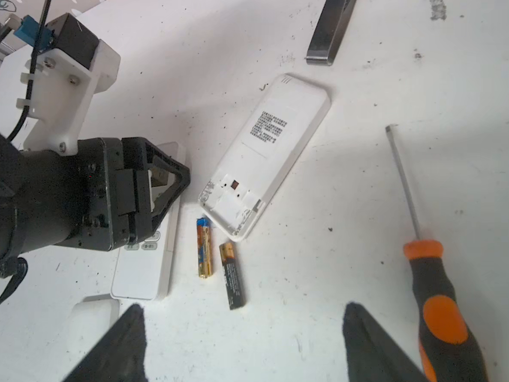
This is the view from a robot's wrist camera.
1. After a top-bottom mirror of this image, would the thin shaft at (389, 129) sit in the right or left half?
A. right
B. left
A.
2. With focus locked on the screwdriver at (449, 347), does the thin shaft at (389, 129) sit in front of the focus or behind the focus?
A. behind the focus
B. in front of the focus
A.
3. Treating the picture as a map oriented with north at the top, which is further south: the screwdriver at (449, 347) or the thin shaft at (389, 129)?
A. the screwdriver
B. the thin shaft
A.
4. Leaving out the nearer of the screwdriver at (449, 347) and the thin shaft at (389, 129) to the camera, is the thin shaft at (389, 129) the one left?
A. no
B. yes
B.
